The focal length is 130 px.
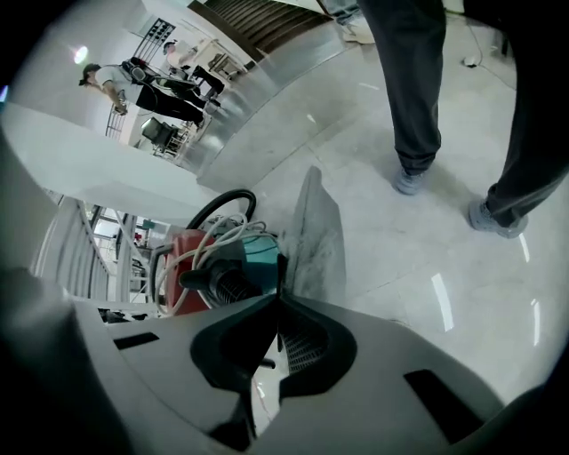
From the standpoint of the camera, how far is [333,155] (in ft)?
1.75

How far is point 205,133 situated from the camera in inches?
41.74

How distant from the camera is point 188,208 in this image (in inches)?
23.55

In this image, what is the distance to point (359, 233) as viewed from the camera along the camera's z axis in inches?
16.34

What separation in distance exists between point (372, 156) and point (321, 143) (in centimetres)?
25.9

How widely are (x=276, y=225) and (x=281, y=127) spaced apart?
1.545 ft

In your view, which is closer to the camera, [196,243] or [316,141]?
[196,243]

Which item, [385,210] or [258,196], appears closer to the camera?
[385,210]

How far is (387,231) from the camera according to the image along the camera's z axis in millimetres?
365

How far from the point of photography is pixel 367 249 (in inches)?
15.33

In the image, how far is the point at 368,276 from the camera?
369mm

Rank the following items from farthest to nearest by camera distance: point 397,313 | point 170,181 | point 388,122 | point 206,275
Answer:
1. point 170,181
2. point 388,122
3. point 397,313
4. point 206,275

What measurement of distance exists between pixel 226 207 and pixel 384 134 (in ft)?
2.91

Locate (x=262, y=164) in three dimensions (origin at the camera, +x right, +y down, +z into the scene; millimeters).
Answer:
(-117, -355, 705)

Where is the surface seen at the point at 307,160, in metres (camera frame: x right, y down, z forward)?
(0.115, -0.335, 0.614)

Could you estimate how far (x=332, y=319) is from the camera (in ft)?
0.23

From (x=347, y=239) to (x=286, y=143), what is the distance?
55.1 centimetres
